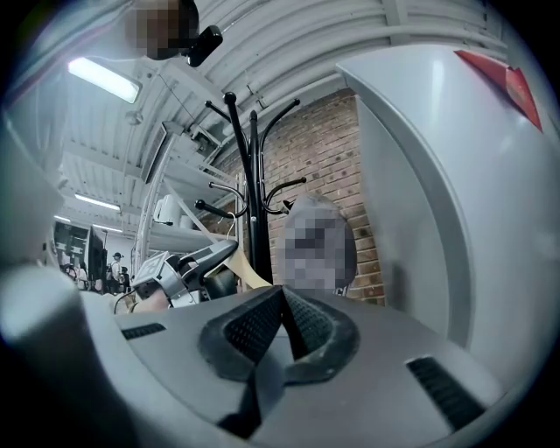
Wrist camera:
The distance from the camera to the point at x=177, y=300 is 155 millimeters.
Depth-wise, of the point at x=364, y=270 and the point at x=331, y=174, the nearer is the point at x=364, y=270.
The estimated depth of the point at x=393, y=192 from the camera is 198 millimeters.
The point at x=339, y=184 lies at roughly 720 millimeters from the camera.
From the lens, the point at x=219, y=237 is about 818 millimeters away.
